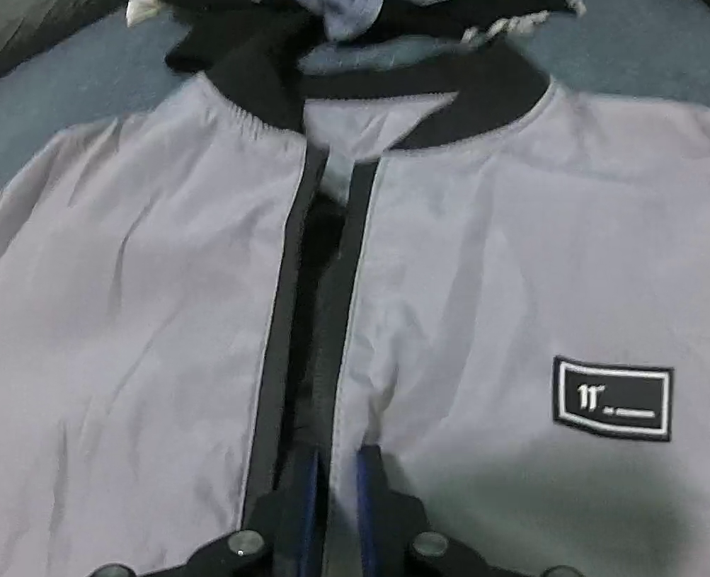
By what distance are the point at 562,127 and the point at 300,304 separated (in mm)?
159

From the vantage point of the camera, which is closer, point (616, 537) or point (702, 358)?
point (616, 537)

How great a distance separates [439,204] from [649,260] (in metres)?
0.09

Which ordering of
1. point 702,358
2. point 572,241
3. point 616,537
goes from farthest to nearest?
point 572,241
point 702,358
point 616,537

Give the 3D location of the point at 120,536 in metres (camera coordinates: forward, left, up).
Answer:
(0.108, 0.076, -0.078)

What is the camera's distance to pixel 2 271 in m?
0.18

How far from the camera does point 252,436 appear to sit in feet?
0.41

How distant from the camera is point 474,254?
0.515 feet

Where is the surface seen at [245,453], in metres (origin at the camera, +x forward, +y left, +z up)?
(0.121, 0.033, -0.049)

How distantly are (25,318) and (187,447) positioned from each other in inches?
4.31

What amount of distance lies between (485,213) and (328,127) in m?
0.10

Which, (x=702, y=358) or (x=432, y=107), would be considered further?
(x=432, y=107)

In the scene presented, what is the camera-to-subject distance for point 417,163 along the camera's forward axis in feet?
0.63

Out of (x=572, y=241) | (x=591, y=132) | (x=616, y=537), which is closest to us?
(x=616, y=537)

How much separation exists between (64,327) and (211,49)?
0.28m

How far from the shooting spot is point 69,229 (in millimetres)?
178

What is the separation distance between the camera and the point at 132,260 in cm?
16.5

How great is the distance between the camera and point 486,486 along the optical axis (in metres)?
0.11

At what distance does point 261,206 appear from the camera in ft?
0.57

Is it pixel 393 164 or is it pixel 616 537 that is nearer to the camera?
pixel 616 537

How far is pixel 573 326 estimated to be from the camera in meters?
0.14

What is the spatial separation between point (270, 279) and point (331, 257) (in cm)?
2.6

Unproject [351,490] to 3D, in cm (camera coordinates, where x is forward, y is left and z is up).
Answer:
(11.1, 0.1, -5.6)
